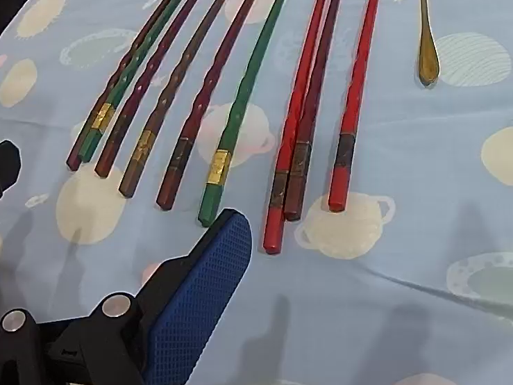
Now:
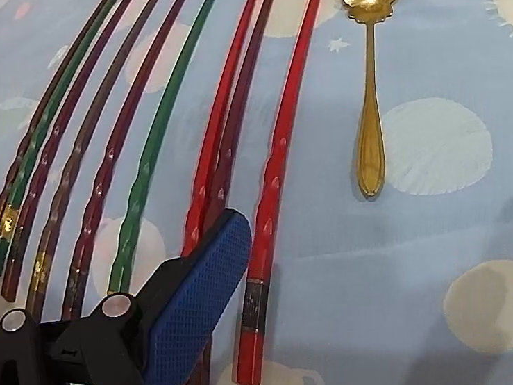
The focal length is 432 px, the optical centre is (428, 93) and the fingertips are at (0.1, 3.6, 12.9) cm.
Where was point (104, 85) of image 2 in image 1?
[206, 18]
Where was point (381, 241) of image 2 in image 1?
[436, 113]
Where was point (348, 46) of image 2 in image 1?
out of view
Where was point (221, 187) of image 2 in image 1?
[317, 82]
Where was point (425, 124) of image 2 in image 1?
[465, 47]
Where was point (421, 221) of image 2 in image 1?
[464, 102]
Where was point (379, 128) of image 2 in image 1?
[433, 47]
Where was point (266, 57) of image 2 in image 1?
[346, 4]
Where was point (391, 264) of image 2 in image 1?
[443, 129]
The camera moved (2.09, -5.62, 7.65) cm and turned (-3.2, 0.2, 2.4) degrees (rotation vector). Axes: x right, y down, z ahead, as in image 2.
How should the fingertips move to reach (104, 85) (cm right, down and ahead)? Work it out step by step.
Same point in image 1: (206, 18)
Lens distortion: too large to triangulate
Depth ≈ 19.0 cm
Right of the camera ≈ -18.0 cm
Down from the camera ≈ -0.4 cm
Offset = (right, down, depth) - fingertips = (-18.0, -0.4, 19.0) - (0.1, 3.6, 12.9) = (-18.1, -4.0, 6.1) cm
Would closing now pinch that exact spot? no
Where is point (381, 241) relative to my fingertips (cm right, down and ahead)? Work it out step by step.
Same point in image 1: (436, 113)
Lens distortion: small
Corrected for the turn = (436, 113) rotated by (3.2, -0.2, -2.4) degrees = (435, 89)
Parallax in y = 89 - 241 = -152 px
Pixels from centre = 89 - 93 = -4 px
Depth = (focal length * move down - pixels from centre * move ahead) / parallax = (432 * (-5.62) - (-4) * 7.65) / (-152) = (-2427.84 - (-30.6)) / (-152) = -2397.24 / (-152) = 15.8 cm
Right of the camera ≈ -1.8 cm
Down from the camera ≈ 5.7 cm
Offset = (right, down, depth) - fingertips = (-1.8, 5.7, 15.8) - (0.1, 3.6, 12.9) = (-1.9, 2.1, 2.9) cm
Would closing now pinch that exact spot? no
